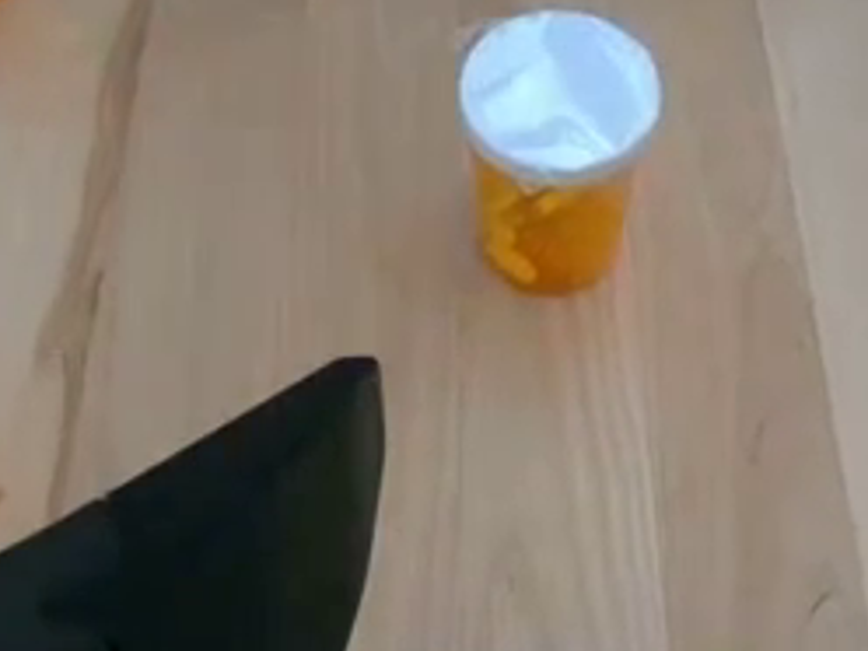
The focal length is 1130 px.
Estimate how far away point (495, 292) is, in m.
0.30
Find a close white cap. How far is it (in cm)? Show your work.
Position in the image: (554, 78)
Edges: (460, 98), (659, 98)
Apparent size = 659 − 460 = 199 px
Physical size ≈ 4.4 cm
Distance = focal length × physical size / apparent size = 1130 × 4.4 / 199 = 25.0 cm
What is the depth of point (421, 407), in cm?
28.1
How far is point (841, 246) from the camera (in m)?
0.31
